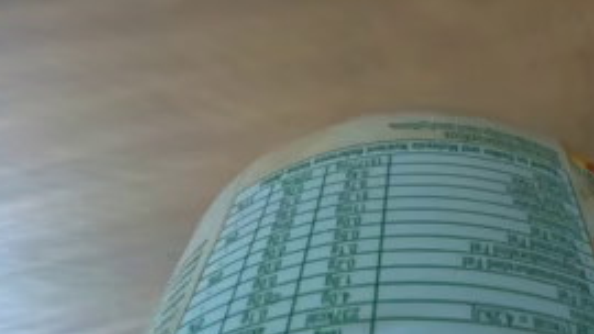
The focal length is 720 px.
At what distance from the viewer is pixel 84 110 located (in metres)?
0.23

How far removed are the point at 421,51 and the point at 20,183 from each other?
12.8 centimetres

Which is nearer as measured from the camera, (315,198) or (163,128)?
(315,198)

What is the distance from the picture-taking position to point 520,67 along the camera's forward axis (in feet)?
0.70

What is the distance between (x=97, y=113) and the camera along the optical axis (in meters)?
0.23

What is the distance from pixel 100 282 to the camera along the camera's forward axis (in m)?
0.23

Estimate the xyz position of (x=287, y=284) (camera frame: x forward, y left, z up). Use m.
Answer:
(0.069, 0.001, -0.011)

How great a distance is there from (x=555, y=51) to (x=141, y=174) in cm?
13.3

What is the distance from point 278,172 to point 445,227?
0.086 feet

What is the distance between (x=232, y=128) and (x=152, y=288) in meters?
0.05

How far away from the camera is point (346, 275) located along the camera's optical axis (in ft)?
0.22

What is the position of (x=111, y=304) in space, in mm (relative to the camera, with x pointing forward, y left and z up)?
(232, 55, -41)

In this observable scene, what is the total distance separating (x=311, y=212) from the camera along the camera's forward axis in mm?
78

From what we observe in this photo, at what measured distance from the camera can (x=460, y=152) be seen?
8.2 cm

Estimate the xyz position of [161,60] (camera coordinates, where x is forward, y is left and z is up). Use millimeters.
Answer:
(228, 40, 33)

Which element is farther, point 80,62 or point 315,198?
point 80,62

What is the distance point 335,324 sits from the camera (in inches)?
2.48

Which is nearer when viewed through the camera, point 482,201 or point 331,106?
point 482,201

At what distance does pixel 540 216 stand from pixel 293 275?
0.089 ft

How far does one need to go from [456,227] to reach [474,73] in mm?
154

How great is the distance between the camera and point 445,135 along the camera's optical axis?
8.6 cm
